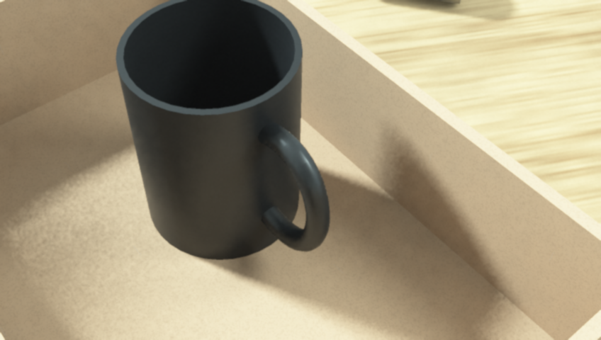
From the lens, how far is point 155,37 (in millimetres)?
329

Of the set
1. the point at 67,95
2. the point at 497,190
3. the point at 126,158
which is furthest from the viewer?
the point at 67,95

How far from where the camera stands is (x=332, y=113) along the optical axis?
1.270ft

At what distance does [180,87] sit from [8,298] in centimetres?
12.5

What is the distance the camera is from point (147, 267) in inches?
13.81

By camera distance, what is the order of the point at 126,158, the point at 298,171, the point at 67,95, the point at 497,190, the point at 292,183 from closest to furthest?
1. the point at 298,171
2. the point at 497,190
3. the point at 292,183
4. the point at 126,158
5. the point at 67,95

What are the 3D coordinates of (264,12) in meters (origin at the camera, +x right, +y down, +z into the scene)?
(-0.016, -0.068, 0.325)

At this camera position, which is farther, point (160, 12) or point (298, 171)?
point (160, 12)

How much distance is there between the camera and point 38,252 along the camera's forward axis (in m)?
0.355

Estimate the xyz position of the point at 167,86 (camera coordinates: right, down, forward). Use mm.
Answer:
(-63, -40, 353)

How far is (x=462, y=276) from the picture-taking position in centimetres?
35.0

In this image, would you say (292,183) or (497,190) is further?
(292,183)

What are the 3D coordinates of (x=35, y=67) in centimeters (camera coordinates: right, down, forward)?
(-14.2, -5.5, 40.1)

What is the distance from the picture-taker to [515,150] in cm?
40.8

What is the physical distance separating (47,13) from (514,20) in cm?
28.6

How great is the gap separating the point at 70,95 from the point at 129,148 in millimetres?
56

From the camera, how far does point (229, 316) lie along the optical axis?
1.098ft

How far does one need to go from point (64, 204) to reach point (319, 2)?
0.217 metres

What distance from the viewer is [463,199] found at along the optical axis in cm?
33.3

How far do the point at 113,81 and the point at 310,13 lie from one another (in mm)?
136

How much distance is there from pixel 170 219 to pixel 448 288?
0.132 meters

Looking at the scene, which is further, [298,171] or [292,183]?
[292,183]

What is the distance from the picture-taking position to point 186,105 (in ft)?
1.217
